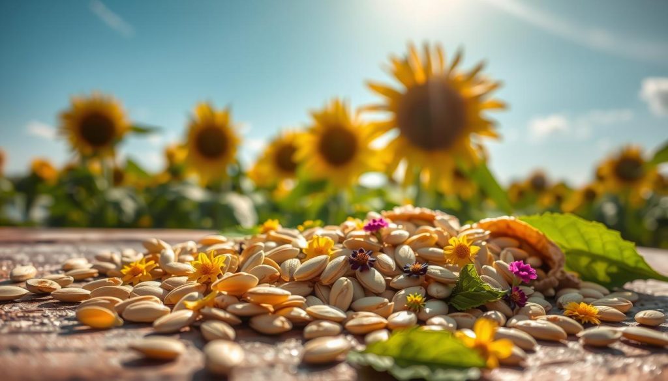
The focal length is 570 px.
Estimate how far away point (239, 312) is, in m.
0.14
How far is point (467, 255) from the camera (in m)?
0.17
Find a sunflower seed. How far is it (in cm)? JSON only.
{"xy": [541, 329], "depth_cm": 14.2}
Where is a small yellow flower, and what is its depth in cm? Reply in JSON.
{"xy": [487, 342], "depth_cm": 12.6}
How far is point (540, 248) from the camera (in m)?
0.19
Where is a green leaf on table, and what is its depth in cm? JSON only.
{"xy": [472, 290], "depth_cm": 15.2}
